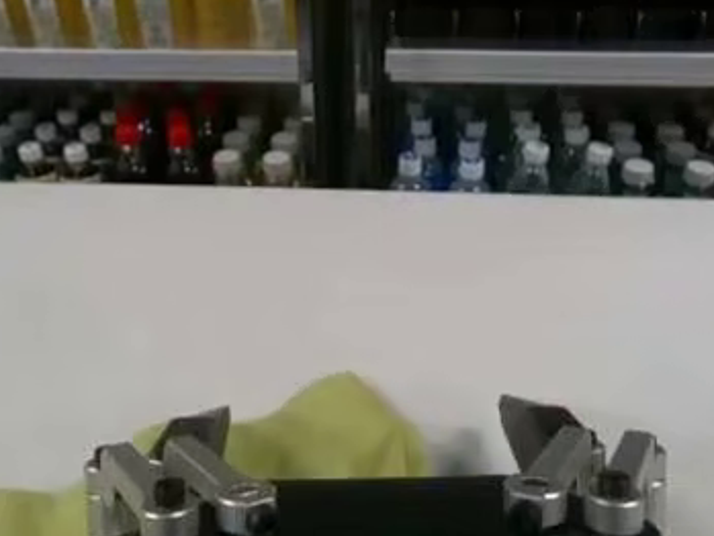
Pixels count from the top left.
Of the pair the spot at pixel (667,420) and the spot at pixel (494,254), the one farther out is the spot at pixel (494,254).
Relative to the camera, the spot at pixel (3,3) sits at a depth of 848 mm.
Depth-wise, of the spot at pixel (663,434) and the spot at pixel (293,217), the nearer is the spot at pixel (663,434).
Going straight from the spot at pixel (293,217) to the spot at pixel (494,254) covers 103 mm.
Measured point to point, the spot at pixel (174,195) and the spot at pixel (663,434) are 266 mm apart.
